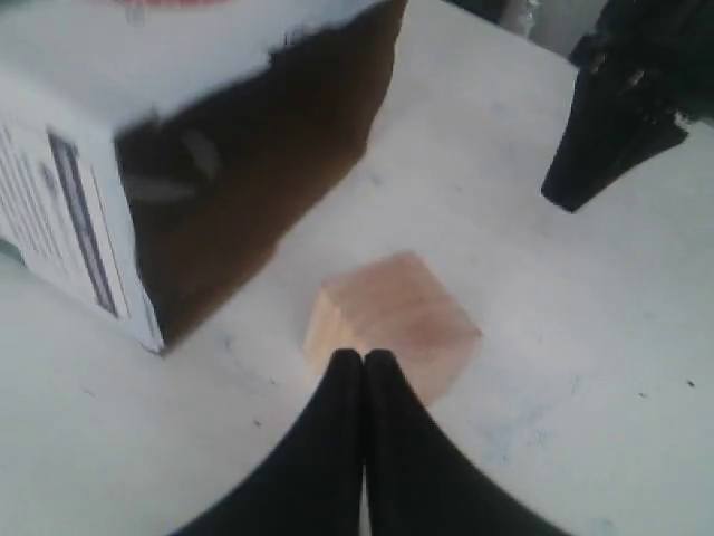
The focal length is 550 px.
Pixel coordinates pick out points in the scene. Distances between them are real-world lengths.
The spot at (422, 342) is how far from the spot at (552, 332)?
Approx. 14.4 cm.
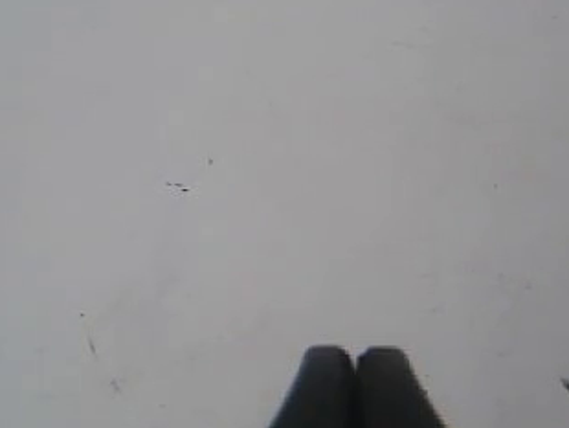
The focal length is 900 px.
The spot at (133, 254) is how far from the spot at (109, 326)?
Approx. 2.8 cm.
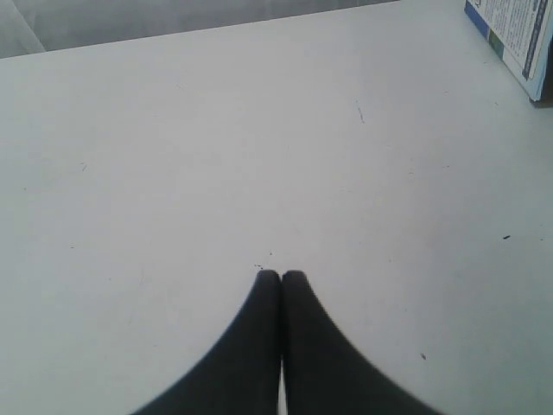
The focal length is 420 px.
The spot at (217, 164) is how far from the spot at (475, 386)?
Approx. 31.4 cm.
